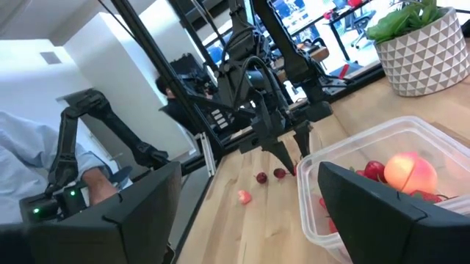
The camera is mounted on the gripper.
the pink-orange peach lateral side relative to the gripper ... Right.
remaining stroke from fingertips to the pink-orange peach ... 5.1 in.
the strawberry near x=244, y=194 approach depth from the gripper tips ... 12.3 in.
